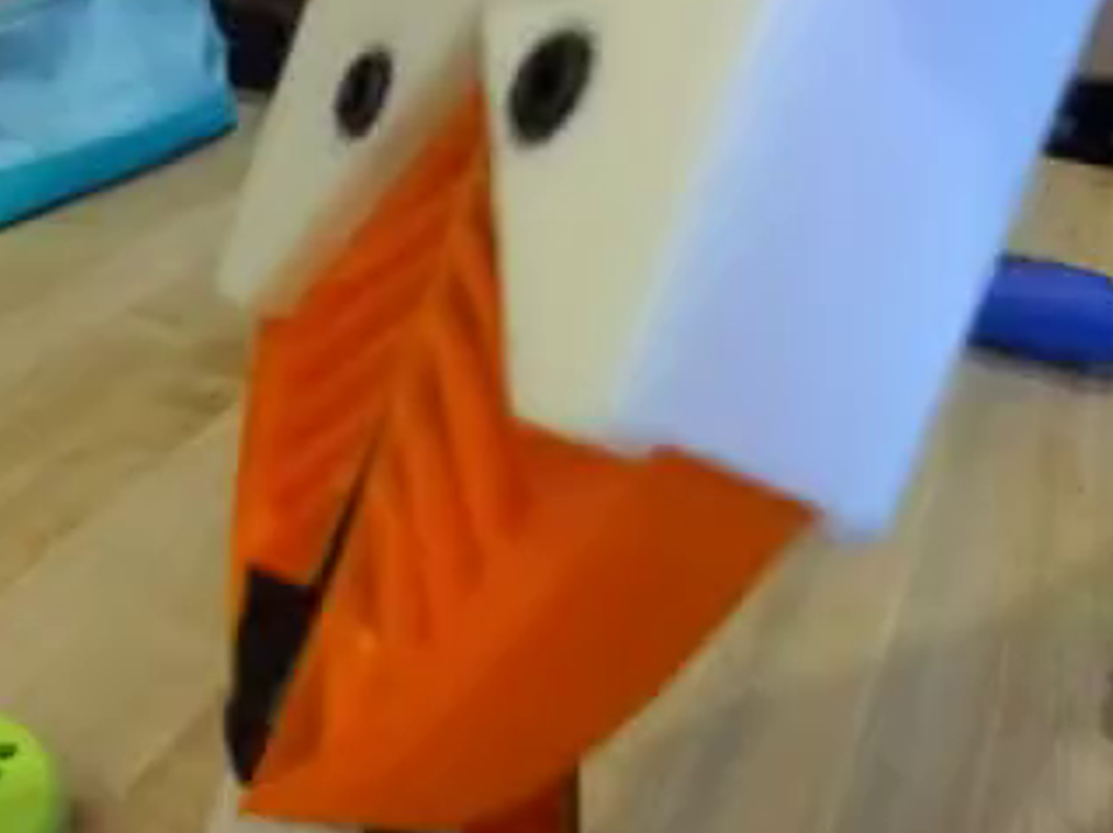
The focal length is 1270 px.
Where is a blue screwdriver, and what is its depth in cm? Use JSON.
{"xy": [1069, 316], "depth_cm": 59.2}
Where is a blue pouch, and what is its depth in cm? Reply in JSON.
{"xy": [57, 89], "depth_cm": 66.3}
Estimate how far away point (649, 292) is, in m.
0.105
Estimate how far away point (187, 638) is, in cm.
41.7
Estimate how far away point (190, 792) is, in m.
0.366
